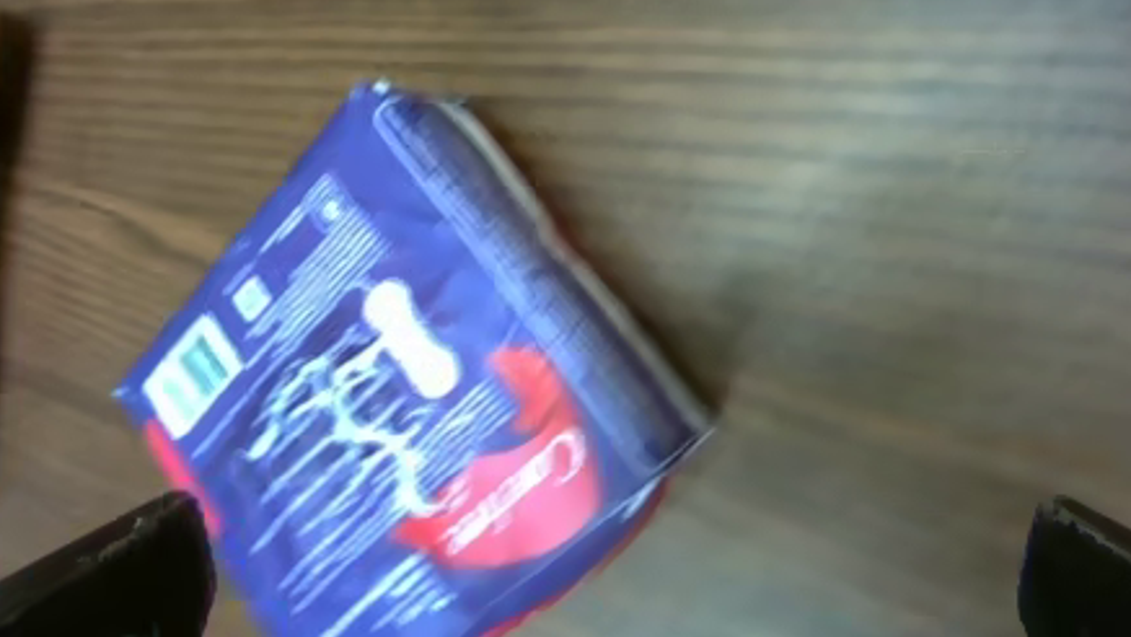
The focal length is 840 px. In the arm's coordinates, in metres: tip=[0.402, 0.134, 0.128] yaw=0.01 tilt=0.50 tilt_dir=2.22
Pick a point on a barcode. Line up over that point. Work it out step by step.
Barcode: at (190, 379)
Spot straight below the gripper: (772, 350)
Gap right in the picture: about -0.145 m
Gap up in the picture: about -0.009 m
Picture right, in the arm's axes = (cos(yaw), sin(yaw)) = (cos(0.01), sin(0.01)) = (1.000, 0.010)
Picture up, in the arm's axes = (-sin(yaw), cos(yaw)) = (-0.010, 1.000)
Move = gap right * picture right + gap up * picture up = -0.145 * (1.000, 0.010) + (-0.009) * (-0.010, 1.000) = (-0.145, -0.010) m
Target = tip + move = (0.402, 0.134) + (-0.145, -0.010) = (0.257, 0.124) m
Distance to move = sqrt((-0.145)^2 + (-0.010)^2) = 0.145 m
Lined up before moving (within 0.02 m)? 0.145 >= 0.02, so no
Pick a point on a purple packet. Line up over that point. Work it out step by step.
Purple packet: at (407, 402)
Spot straight below the gripper: (772, 350)
Gap right in the picture: about -0.076 m
Gap up in the picture: about -0.008 m
Picture right, in the arm's axes = (cos(yaw), sin(yaw)) = (cos(0.01), sin(0.01)) = (1.000, 0.010)
Picture up, in the arm's axes = (-sin(yaw), cos(yaw)) = (-0.010, 1.000)
Move = gap right * picture right + gap up * picture up = -0.076 * (1.000, 0.010) + (-0.008) * (-0.010, 1.000) = (-0.076, -0.009) m
Target = tip + move = (0.402, 0.134) + (-0.076, -0.009) = (0.326, 0.125) m
Distance to move = sqrt((-0.076)^2 + (-0.009)^2) = 0.077 m
Lined up before moving (within 0.02 m)? 0.077 >= 0.02, so no
